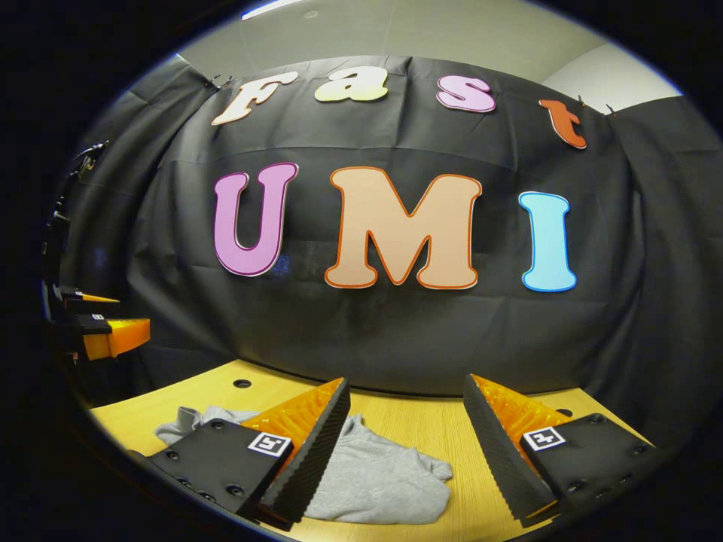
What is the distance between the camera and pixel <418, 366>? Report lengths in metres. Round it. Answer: 0.51 metres
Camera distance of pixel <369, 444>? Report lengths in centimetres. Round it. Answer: 33 centimetres
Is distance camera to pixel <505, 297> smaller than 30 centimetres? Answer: No
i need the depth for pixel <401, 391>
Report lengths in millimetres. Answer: 520 millimetres
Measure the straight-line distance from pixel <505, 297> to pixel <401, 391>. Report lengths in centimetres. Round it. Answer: 36 centimetres
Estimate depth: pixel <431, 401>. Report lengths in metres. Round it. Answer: 0.52 metres
